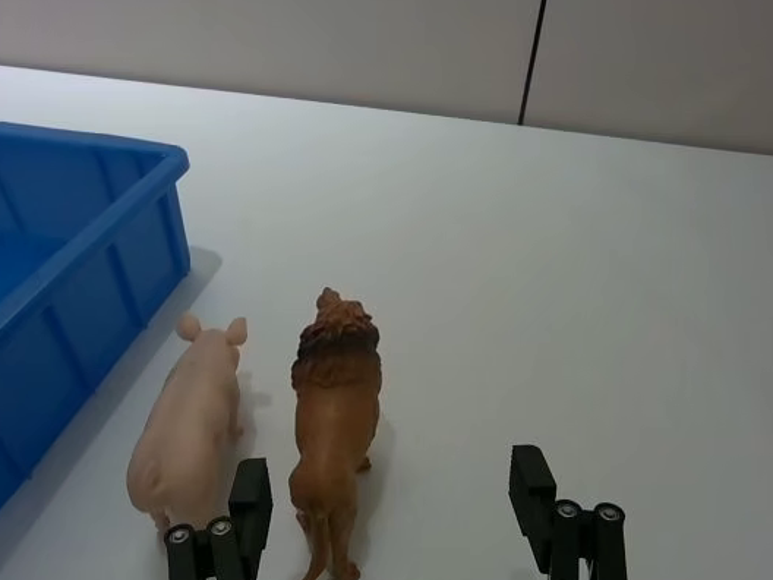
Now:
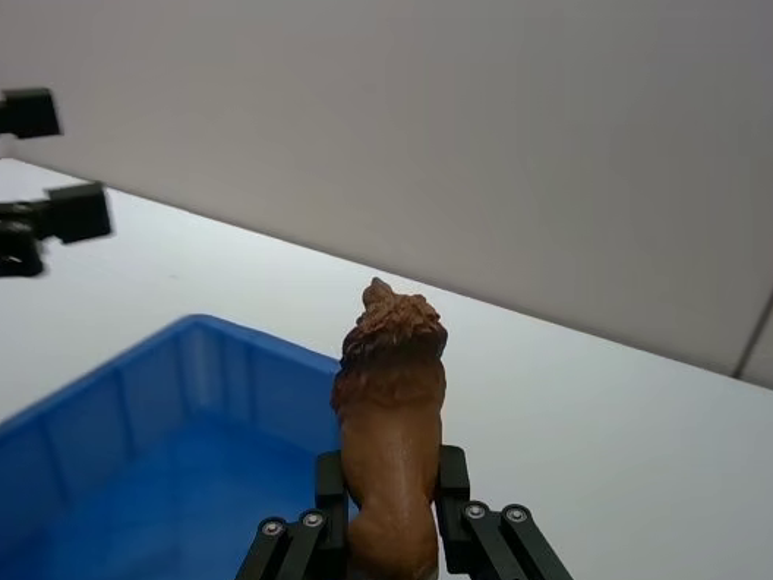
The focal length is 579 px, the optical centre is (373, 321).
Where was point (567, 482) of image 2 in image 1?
[353, 228]
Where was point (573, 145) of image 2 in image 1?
out of view
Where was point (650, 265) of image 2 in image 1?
[422, 23]
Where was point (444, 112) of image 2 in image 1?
out of view
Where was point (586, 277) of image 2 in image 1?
[367, 50]
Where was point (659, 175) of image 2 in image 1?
out of view
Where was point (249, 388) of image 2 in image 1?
[1, 190]
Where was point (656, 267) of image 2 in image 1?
[428, 24]
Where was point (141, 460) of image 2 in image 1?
out of view
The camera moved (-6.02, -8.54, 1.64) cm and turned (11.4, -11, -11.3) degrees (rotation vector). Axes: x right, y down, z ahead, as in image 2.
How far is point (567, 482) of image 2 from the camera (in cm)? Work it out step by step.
Same point in image 1: (353, 228)
Lens distortion: small
With the camera's turn undone = (353, 228) rotated by (-11.4, 11, 11.3) degrees = (472, 352)
Disparity in y = 352 - 482 = -130 px
Pixels from centre = 352 - 321 = 31 px
Depth = (focal length * move down - pixels from centre * move ahead) / disparity = (579 * (-8.54) - 31 * 1.64) / (-130) = (-4944.66 - 50.84) / (-130) = -4995.5 / (-130) = 38.4 cm
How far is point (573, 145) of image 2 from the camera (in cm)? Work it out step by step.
Same point in image 1: out of view, so can't triangulate
Estimated depth ~ 47.9 cm
